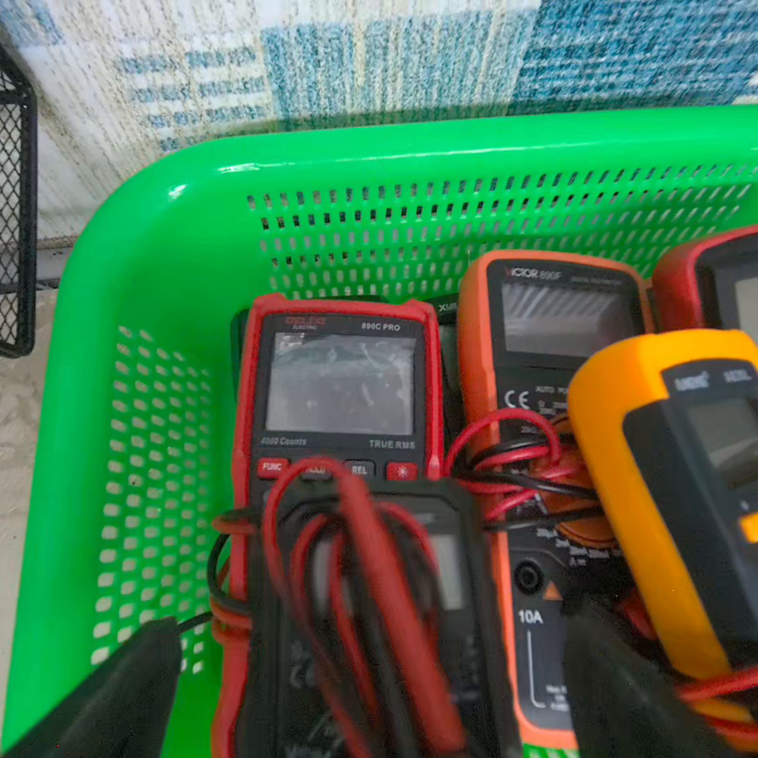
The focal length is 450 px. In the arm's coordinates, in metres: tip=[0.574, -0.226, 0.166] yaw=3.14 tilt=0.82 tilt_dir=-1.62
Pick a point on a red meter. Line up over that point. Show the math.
Red meter: pixel (340, 374)
Going straight down, the gripper lands at: (374, 640)
Offset right in the image ≈ -0.010 m
Offset up in the image ≈ 0.076 m
Image right, in the arm's axes = (cos(yaw), sin(yaw)) = (cos(3.14), sin(3.14)) = (-1.000, 0.002)
Image up, in the arm's axes = (-sin(yaw), cos(yaw)) = (-0.002, -1.000)
Move = offset right × image right + offset up × image up = -0.010 × (-1.000, 0.002) + 0.076 × (-0.002, -1.000) = (0.010, -0.076) m
New position = tip + move = (0.574, -0.226) + (0.010, -0.076) = (0.584, -0.302) m
Length of the move = √(0.010² + (-0.076)²) = 0.077 m
Lined up before moving (within 0.02 m)? 0.077 ≥ 0.02, so no
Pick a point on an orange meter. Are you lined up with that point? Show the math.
Orange meter: pixel (552, 325)
Going straight down, the gripper lands at: (374, 640)
Offset right in the image ≈ 0.073 m
Offset up in the image ≈ 0.095 m
Image right, in the arm's axes = (cos(yaw), sin(yaw)) = (cos(3.14), sin(3.14)) = (-1.000, 0.002)
Image up, in the arm's axes = (-sin(yaw), cos(yaw)) = (-0.002, -1.000)
Move = offset right × image right + offset up × image up = 0.073 × (-1.000, 0.002) + 0.095 × (-0.002, -1.000) = (-0.073, -0.095) m
New position = tip + move = (0.574, -0.226) + (-0.073, -0.095) = (0.501, -0.321) m
Length of the move = √((-0.073)² + (-0.095)²) = 0.120 m
Lined up (within 0.02 m)? 0.120 ≥ 0.02, so no
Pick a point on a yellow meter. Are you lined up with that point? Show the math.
Yellow meter: pixel (710, 500)
Going straight down, the gripper lands at: (374, 640)
Offset right in the image ≈ 0.079 m
Offset up in the image ≈ 0.027 m
Image right, in the arm's axes = (cos(yaw), sin(yaw)) = (cos(3.14), sin(3.14)) = (-1.000, 0.002)
Image up, in the arm's axes = (-sin(yaw), cos(yaw)) = (-0.002, -1.000)
Move = offset right × image right + offset up × image up = 0.079 × (-1.000, 0.002) + 0.027 × (-0.002, -1.000) = (-0.079, -0.027) m
New position = tip + move = (0.574, -0.226) + (-0.079, -0.027) = (0.495, -0.253) m
Length of the move = √((-0.079)² + (-0.027)²) = 0.083 m
Lined up (within 0.02 m)? 0.083 ≥ 0.02, so no
